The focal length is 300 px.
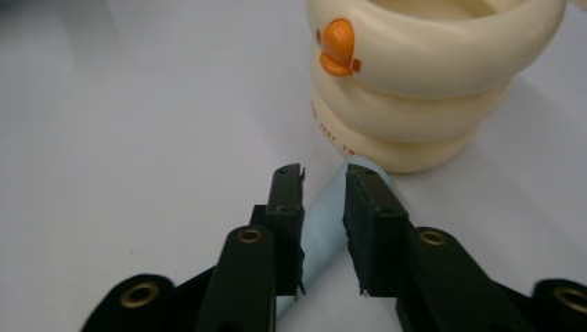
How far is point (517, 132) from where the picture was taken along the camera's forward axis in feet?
0.62

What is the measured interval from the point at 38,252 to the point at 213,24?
217 mm

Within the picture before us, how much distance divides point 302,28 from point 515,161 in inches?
7.29

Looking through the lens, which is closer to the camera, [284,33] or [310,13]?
[310,13]

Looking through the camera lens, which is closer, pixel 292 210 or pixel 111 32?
pixel 292 210

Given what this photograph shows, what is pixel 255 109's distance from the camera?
0.22 meters

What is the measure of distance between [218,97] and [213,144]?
42mm

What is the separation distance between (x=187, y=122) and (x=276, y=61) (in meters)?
0.08

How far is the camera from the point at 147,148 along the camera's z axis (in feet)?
0.69

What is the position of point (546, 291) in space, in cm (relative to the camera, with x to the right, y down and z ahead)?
(4.9, 2.4, 5.8)

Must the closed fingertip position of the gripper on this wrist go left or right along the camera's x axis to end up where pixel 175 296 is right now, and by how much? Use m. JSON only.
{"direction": "left", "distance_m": 0.033}

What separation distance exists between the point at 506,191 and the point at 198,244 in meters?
0.18

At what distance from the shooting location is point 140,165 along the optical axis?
205mm

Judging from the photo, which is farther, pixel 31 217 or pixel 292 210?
pixel 31 217

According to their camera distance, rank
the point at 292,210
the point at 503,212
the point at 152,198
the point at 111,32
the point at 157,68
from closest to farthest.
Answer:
the point at 292,210 < the point at 503,212 < the point at 152,198 < the point at 157,68 < the point at 111,32

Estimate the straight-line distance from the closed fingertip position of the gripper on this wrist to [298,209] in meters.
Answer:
0.04

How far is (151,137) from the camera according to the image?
21.5cm

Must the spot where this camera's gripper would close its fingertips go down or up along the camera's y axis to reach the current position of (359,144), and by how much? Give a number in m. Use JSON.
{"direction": "up", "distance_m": 0.021}

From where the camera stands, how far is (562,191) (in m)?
0.17

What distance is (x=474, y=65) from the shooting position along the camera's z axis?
106 mm

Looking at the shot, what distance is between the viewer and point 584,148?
179 mm

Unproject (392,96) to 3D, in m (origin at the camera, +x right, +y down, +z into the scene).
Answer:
(0.042, -0.030, 0.127)

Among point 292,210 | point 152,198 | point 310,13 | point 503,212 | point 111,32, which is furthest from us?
point 111,32

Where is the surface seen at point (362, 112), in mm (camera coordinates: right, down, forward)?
(32, -26, 140)

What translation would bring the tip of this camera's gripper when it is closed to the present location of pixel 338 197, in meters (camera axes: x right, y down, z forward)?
(0.015, 0.008, 0.048)

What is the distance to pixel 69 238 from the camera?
18.5 cm

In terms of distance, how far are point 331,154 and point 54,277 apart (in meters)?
0.18
